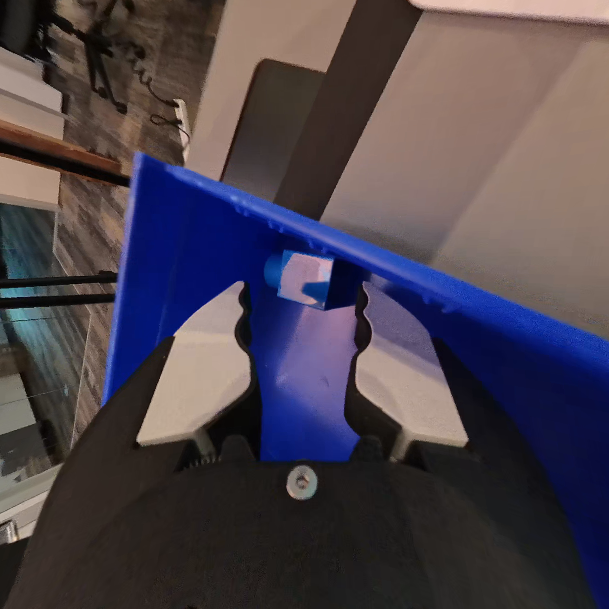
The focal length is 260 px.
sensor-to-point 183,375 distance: 75 mm
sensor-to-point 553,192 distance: 116 mm
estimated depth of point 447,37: 134 mm
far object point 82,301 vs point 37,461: point 37,461
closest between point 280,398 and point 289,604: point 289,604
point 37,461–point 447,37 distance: 5651 mm
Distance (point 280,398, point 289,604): 186 mm
